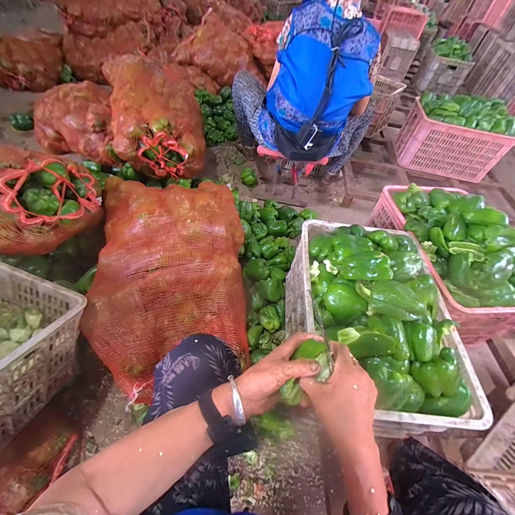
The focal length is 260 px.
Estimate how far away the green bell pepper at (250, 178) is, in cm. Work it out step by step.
Opposite edges: (249, 167), (249, 187)
True size ≈ 10.8 cm
Size in the image = 187 − 167 = 20 px
Distance = focal length × true size / size in the image = 260 × 10.8 / 20 = 140.4 cm
